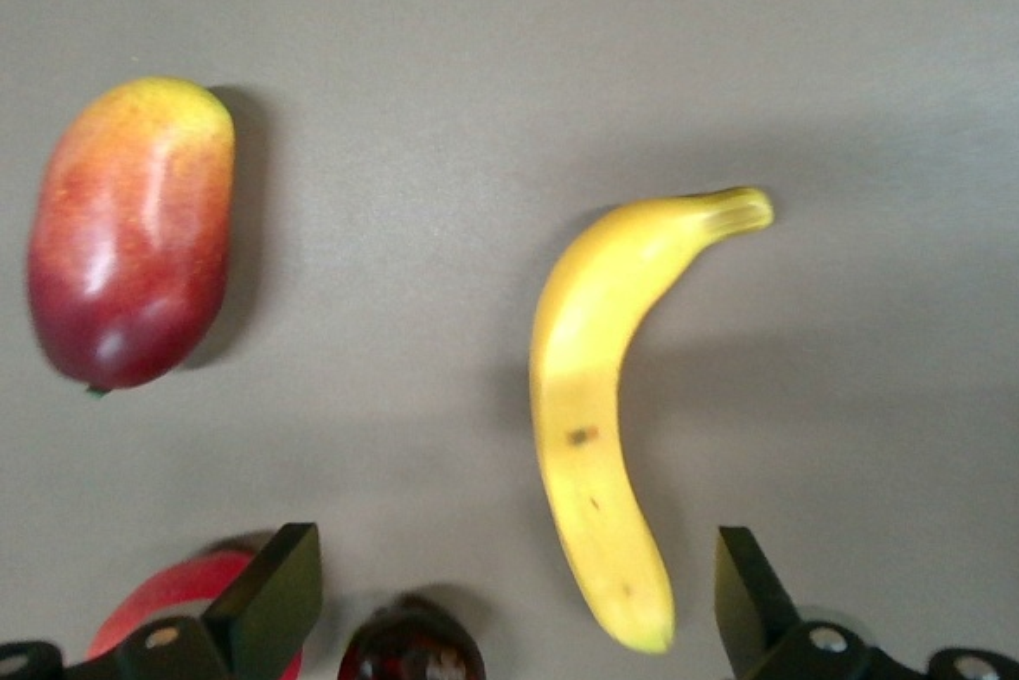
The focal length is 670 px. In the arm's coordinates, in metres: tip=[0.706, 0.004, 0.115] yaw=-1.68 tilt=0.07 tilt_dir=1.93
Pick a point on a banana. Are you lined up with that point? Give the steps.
Banana: pixel (604, 407)
Where the gripper would land: (544, 452)
Error right in the image ~ 0.022 m
Error up in the image ~ 0.016 m
Image right, in the arm's axes = (cos(yaw), sin(yaw)) = (cos(-1.68), sin(-1.68)) = (-0.109, -0.994)
Image up, in the arm's axes = (-sin(yaw), cos(yaw)) = (0.994, -0.109)
Move = error right * image right + error up * image up = 0.022 * (-0.109, -0.994) + 0.016 * (0.994, -0.109) = (0.014, -0.024) m
Goal = tip + move = (0.706, 0.004) + (0.014, -0.024) = (0.720, -0.020) m
Distance to move = sqrt(0.014**2 + (-0.024)**2) = 0.028 m
Lined up (within 0.02 m)? 0.028 >= 0.02, so no
